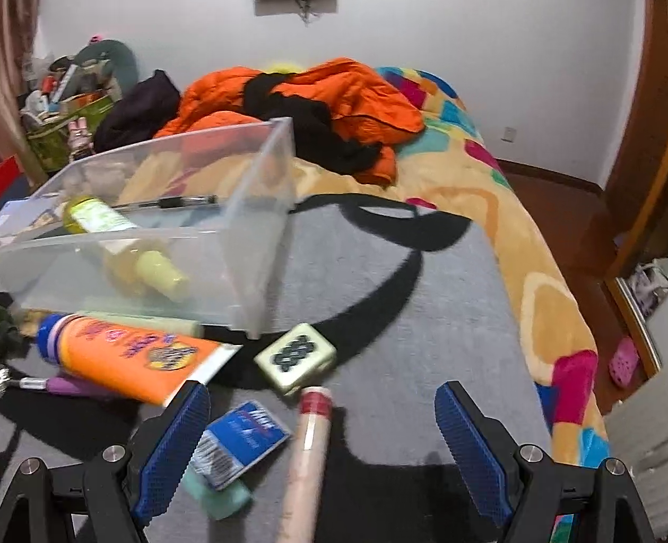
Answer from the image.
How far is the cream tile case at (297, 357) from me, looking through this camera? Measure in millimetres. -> 158 mm
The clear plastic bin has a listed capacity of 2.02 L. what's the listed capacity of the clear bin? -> 2.02 L
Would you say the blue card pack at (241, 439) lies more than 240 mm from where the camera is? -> no
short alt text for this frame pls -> Gripper over a cluttered bed
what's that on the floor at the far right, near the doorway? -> It looks like a pink slip-on shoe with holes in it.
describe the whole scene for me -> A black gripper with blue ridged pads reaches over a bed covered by a grey and black cloth and a colorful blanket. Near it are a clear plastic bin, an orange tube, a mahjong-like tile, a blue and white packet and other small items. An orange and black jacket lies further back, with a pale wall behind and a reddish-brown floor to the right.
